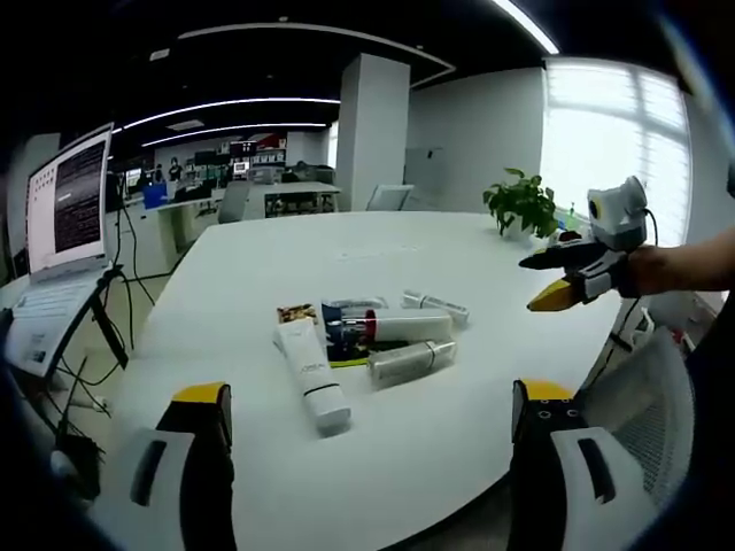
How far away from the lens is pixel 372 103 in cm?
250.4

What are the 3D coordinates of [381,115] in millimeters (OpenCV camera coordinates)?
(116, -2043, 2630)

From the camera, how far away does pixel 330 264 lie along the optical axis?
0.605m

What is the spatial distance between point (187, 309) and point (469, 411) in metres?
0.507

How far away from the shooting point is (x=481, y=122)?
95.48 inches

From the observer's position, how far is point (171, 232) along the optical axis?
2031mm

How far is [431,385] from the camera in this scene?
0.925 feet

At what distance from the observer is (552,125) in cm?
166.7

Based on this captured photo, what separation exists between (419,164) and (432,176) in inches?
14.39

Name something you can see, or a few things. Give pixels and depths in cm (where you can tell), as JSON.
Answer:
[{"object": "small printed packet", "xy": [296, 312], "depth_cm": 40.5}, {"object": "laptop", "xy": [63, 224]}, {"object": "long white tube", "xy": [311, 374], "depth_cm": 25.2}, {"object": "potted plant", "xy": [523, 204], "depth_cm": 86.8}, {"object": "large white table", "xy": [459, 436], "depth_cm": 20.9}]

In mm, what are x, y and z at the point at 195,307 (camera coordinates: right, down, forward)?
(-351, 64, 385)

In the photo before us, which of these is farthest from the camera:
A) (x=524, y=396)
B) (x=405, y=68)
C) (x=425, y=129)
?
(x=425, y=129)

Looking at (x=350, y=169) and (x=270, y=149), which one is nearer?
(x=350, y=169)

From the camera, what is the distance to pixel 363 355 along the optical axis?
0.324 meters

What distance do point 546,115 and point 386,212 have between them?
2300mm

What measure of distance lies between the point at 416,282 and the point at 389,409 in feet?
1.092

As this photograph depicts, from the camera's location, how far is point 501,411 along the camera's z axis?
0.234m

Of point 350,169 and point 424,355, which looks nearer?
point 424,355
